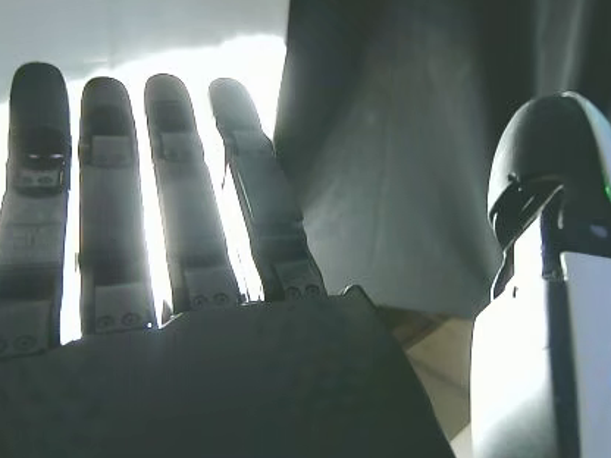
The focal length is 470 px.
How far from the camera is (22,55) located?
1.862ft

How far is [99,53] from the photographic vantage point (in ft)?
2.065

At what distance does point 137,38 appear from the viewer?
25.87 inches

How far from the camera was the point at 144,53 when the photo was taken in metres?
0.674

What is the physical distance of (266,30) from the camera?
79.9cm

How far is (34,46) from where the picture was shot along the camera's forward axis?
57.2 centimetres

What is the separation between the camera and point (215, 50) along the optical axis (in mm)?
745

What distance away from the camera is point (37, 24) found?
1.852ft
